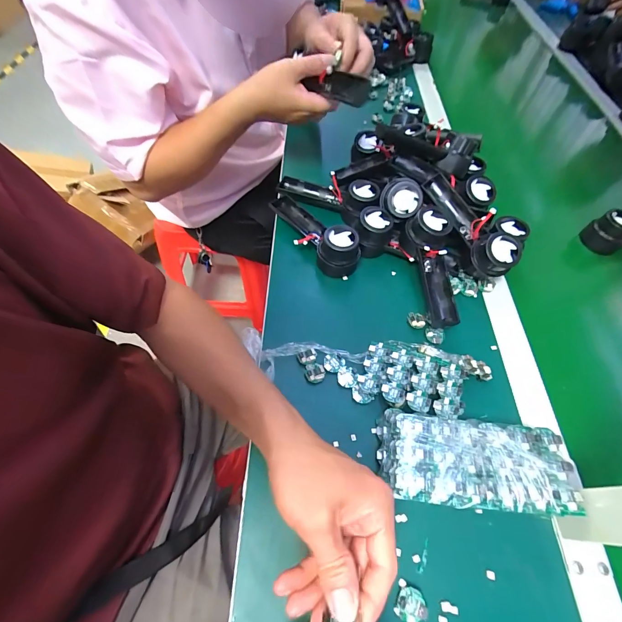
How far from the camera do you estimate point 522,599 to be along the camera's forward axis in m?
0.280

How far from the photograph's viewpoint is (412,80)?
73.4 cm

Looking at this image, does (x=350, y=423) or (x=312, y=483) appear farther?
(x=350, y=423)

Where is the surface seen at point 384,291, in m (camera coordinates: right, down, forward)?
(0.104, -0.027, 0.454)

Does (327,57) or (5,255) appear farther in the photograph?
(327,57)

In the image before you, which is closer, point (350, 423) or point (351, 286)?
point (350, 423)

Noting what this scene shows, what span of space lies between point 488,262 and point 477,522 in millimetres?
298

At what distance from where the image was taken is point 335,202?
51.0 cm

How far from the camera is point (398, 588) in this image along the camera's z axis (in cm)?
27.7

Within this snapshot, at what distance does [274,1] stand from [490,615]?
71.4cm

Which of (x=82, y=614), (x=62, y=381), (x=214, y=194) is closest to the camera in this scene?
(x=62, y=381)

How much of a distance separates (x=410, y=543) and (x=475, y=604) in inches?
2.59

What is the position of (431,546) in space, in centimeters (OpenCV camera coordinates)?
(11.2, 21.7, 29.6)

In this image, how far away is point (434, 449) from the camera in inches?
11.80

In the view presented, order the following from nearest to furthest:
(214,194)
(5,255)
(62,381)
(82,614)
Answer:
(5,255) < (62,381) < (82,614) < (214,194)

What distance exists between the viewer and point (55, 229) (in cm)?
24.5

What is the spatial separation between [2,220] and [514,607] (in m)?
0.487

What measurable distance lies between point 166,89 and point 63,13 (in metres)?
0.127

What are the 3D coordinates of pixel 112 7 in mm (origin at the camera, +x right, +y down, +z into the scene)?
(-222, -340, 367)

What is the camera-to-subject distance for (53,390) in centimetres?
23.9

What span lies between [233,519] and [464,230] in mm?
541

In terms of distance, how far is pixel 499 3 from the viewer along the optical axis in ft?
3.356

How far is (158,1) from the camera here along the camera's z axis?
16.04 inches
